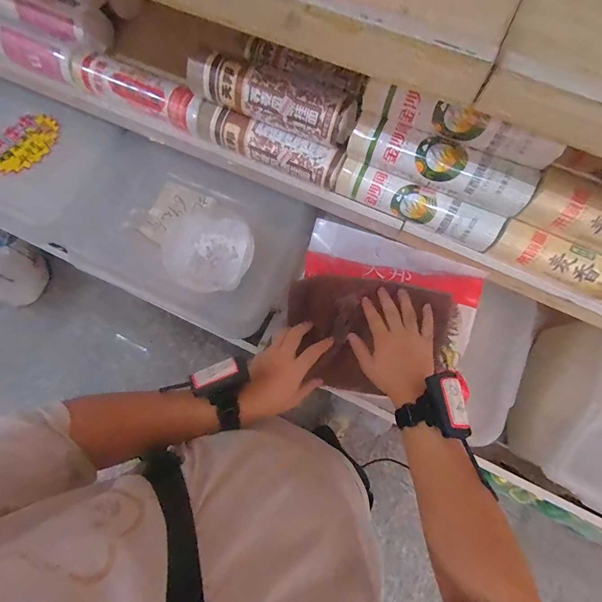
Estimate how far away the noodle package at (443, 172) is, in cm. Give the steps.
Edge pixels: (351, 133), (532, 196)
Physical size ~ 25.4 cm
Apparent size = sqrt((532 - 351)**2 + (196 - 133)**2) = 192 px
Focal length ~ 320 px
Distance = focal length * physical size / apparent size = 320 * 25.4 / 192 = 42.3 cm
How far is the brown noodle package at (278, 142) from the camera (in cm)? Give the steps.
Edge pixels: (196, 118), (339, 172)
Physical size ~ 23.8 cm
Apparent size = sqrt((339 - 196)**2 + (172 - 118)**2) = 153 px
Distance = focal length * physical size / apparent size = 320 * 23.8 / 153 = 49.8 cm
